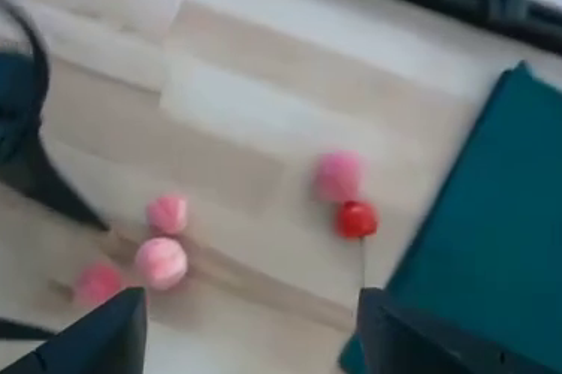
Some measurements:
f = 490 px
How far is the fingertip position from the pink berry seen at 159,258?
[A] 12.9 cm [B] 8.6 cm [C] 19.4 cm [D] 5.7 cm
C
